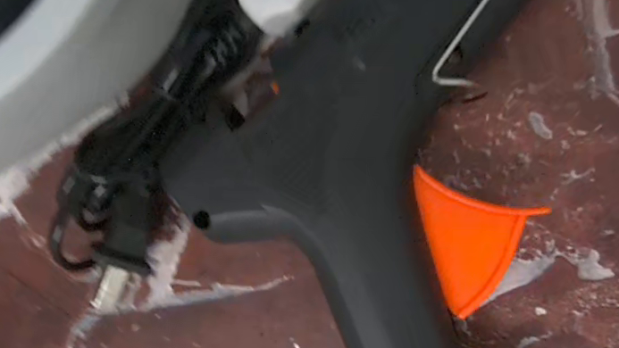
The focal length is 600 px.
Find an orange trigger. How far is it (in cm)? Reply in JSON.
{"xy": [470, 230], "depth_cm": 18.7}
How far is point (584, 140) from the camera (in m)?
0.198
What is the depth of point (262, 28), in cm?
20.1
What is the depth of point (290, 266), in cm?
21.8
